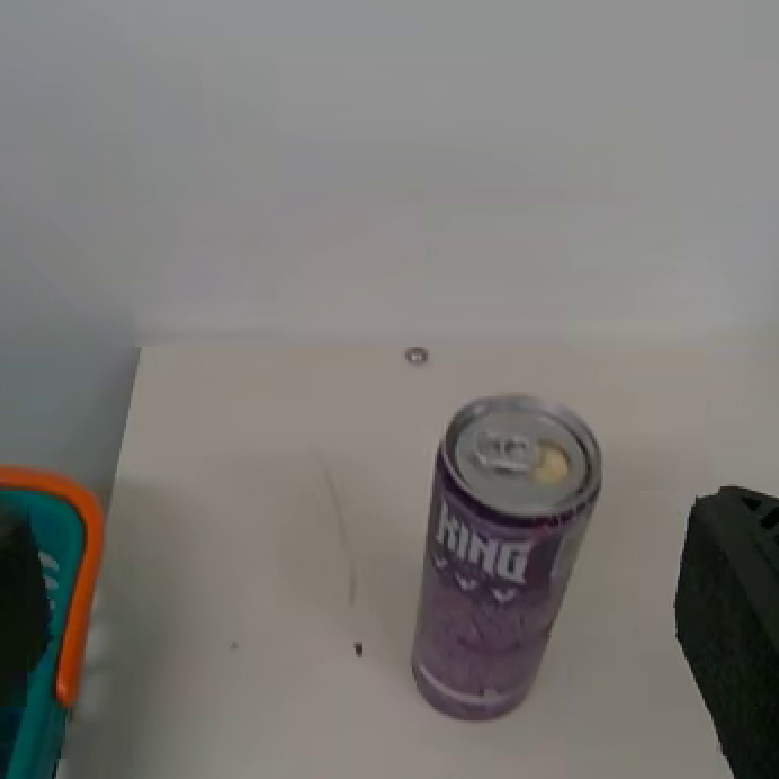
Question: How wide must the gripper open to fit around the can?
Answer: 51 mm

Question: What's the camera's distance to the can?
Answer: 291 mm

